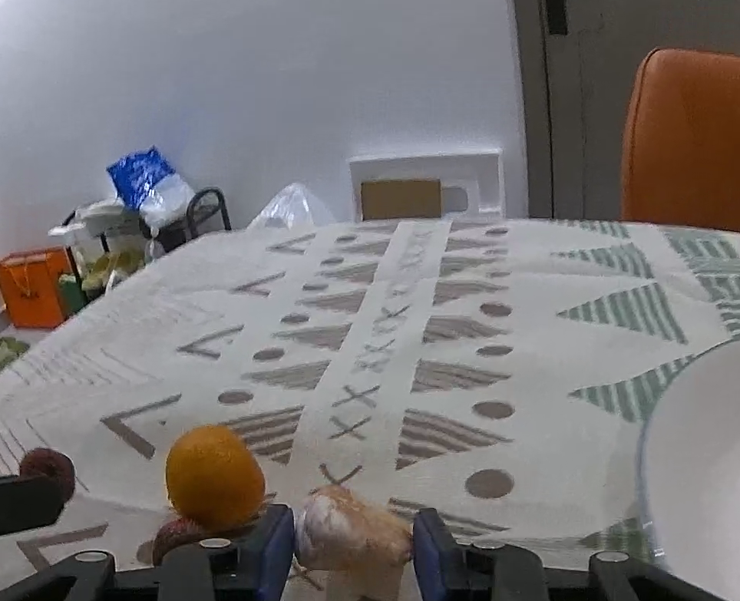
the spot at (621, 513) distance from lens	7.2in.
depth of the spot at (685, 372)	7.7in.
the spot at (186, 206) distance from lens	71.6in.
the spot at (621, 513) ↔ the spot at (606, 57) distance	59.9in.
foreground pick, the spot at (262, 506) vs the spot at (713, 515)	The spot at (713, 515).
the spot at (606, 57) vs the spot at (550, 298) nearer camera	The spot at (550, 298).
